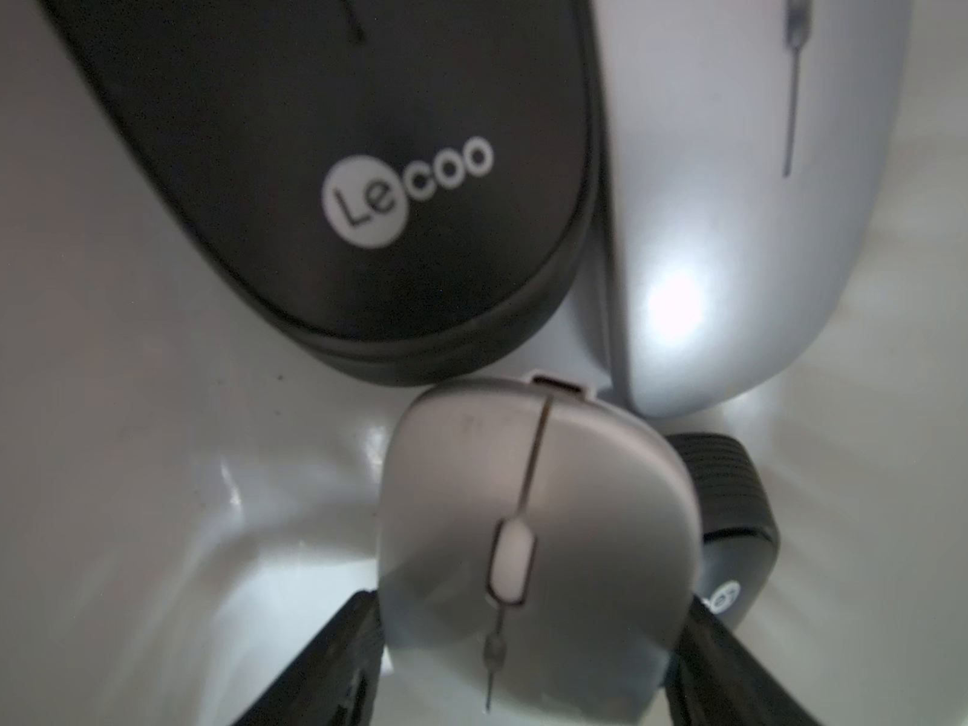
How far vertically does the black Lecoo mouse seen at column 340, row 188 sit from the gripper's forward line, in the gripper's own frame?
Up by 8.4 cm.
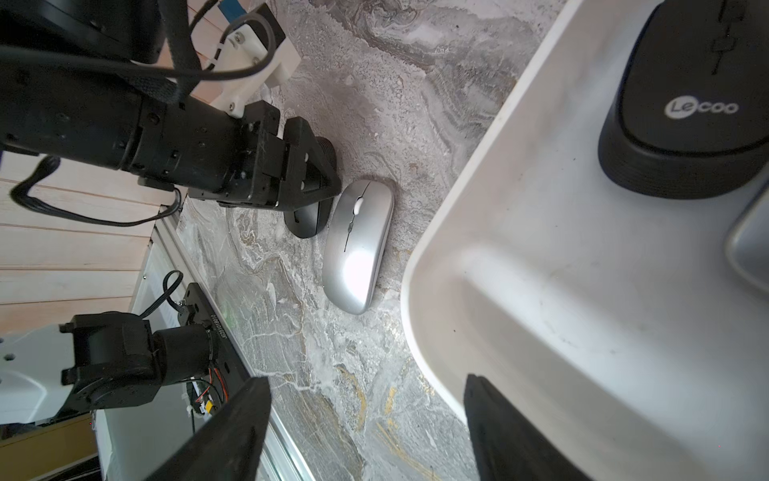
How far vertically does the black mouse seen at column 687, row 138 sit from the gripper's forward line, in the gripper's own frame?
Up by 7.1 cm.
